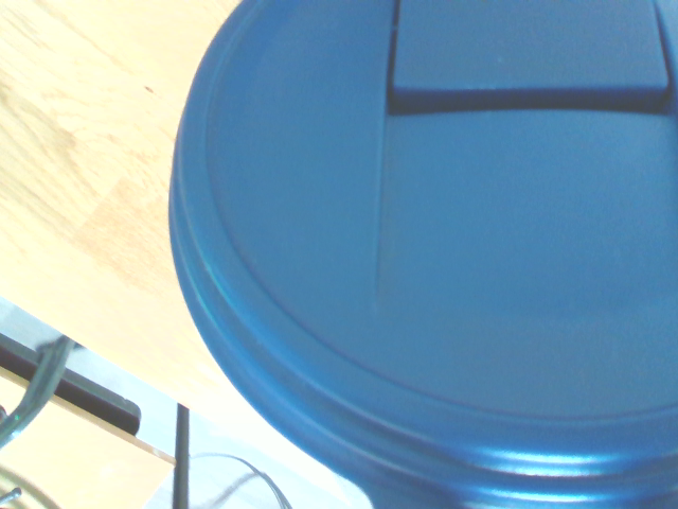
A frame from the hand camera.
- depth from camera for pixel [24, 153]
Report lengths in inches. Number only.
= 14.1
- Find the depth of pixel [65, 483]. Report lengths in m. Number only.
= 0.615
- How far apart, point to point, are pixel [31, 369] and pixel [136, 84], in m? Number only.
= 0.342
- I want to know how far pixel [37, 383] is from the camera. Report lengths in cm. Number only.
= 53.6
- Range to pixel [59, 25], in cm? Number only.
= 34.2
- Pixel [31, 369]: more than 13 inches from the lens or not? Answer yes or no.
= yes
